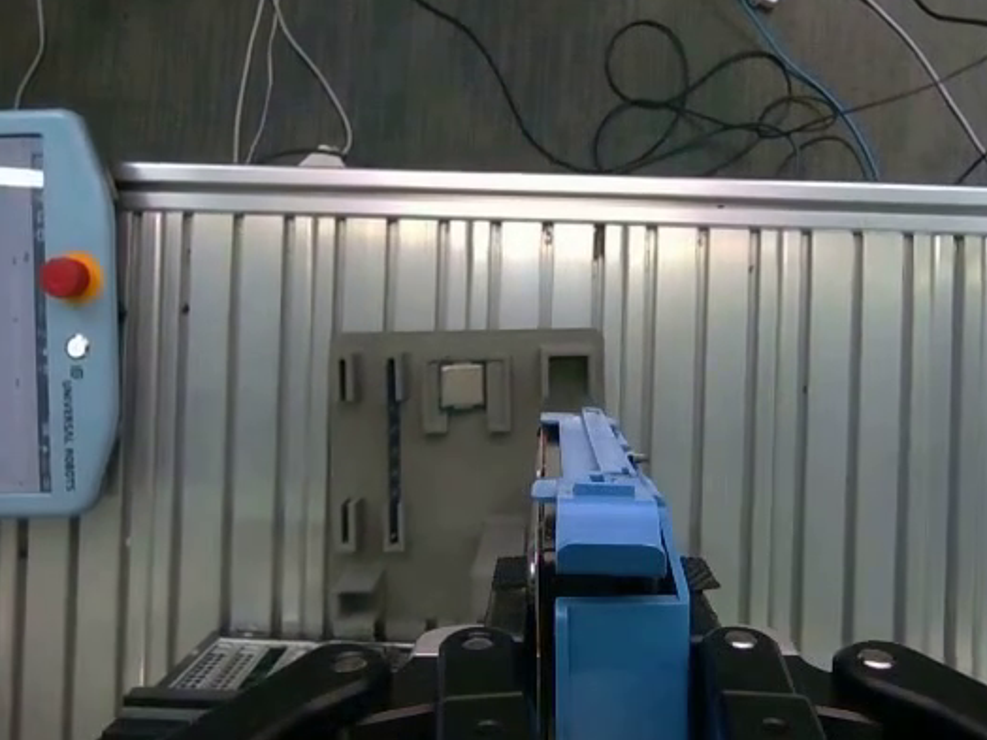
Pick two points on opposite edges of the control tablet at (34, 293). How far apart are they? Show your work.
Real size ≈ 29.4 cm
Endpoints: (34, 110), (34, 514)
Size in the image = 514 - 110 = 404 px
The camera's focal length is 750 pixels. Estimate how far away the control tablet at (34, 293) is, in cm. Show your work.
Depth = focal length × real size / size in the image = 750 × 29.4 / 404 = 54.6 cm
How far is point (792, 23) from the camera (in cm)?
142.8
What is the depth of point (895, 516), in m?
0.574
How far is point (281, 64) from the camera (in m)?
1.428
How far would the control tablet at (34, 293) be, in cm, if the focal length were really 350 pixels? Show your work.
Depth = focal length × real size / size in the image = 350 × 29.4 / 404 = 25.5 cm
